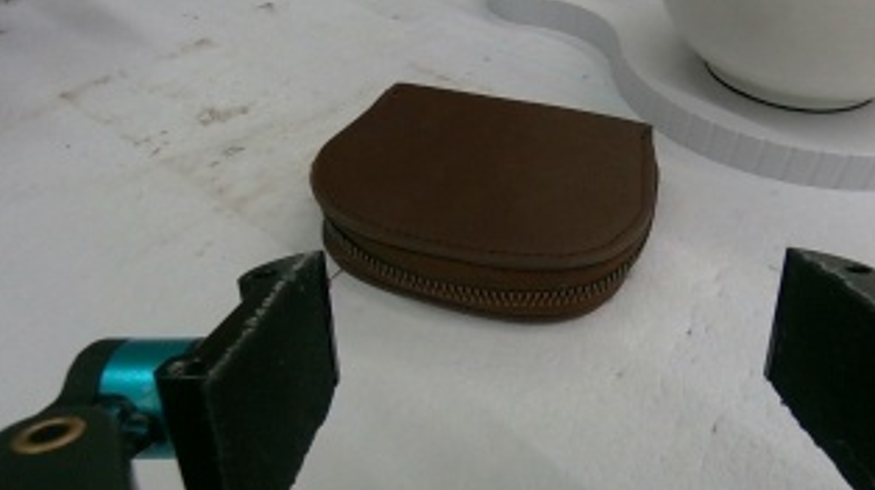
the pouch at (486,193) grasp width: 10.0 centimetres
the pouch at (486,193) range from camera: 17.9 centimetres
